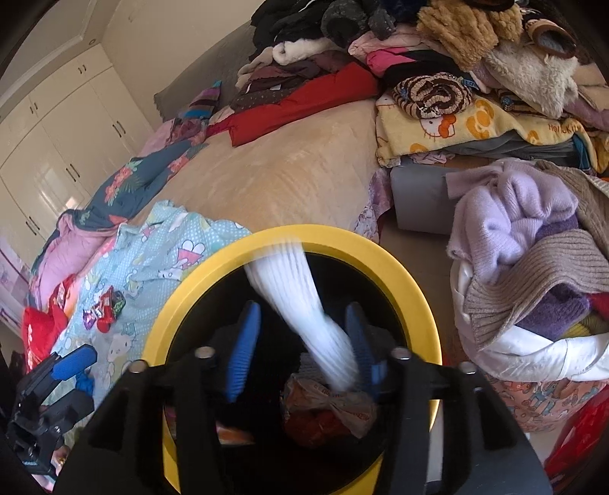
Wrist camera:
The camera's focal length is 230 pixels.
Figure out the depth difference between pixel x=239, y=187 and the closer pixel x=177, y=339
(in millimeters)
217 millimeters.
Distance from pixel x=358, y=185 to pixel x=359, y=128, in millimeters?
161 millimeters.
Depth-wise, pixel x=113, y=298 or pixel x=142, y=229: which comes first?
Pixel x=113, y=298.
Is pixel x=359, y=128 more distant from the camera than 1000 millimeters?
No.
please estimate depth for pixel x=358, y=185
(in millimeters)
571 millimeters.
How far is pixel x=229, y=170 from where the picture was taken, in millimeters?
557 millimeters.
